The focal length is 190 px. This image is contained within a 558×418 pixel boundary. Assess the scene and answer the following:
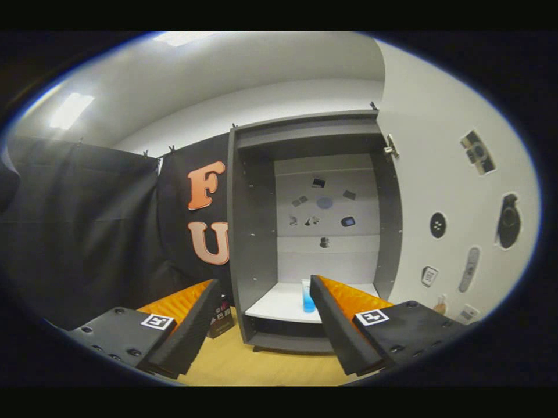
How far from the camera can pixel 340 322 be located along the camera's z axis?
0.256ft

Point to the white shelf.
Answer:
(282,305)

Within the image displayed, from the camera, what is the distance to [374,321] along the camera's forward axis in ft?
0.220

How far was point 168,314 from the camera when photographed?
75 mm

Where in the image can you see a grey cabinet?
(252, 232)

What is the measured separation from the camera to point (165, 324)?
6.0cm

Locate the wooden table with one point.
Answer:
(259, 363)

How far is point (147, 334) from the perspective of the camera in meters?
0.049

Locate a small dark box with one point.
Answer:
(220, 320)

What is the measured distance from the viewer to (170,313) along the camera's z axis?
0.254 ft
